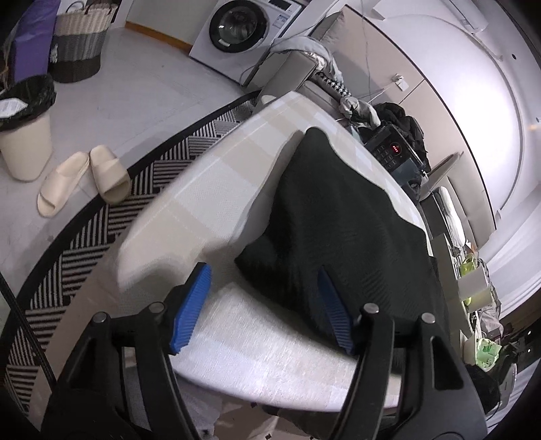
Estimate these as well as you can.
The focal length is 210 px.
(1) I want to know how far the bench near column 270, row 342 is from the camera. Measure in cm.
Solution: 14.3 cm
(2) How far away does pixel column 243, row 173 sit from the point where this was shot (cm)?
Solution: 23.5 cm
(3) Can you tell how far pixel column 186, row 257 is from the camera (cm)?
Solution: 14.8 cm
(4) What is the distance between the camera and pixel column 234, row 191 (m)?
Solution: 0.212 m
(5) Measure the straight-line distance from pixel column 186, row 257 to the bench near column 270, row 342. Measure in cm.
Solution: 9.5 cm
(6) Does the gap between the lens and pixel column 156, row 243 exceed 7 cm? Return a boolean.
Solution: True
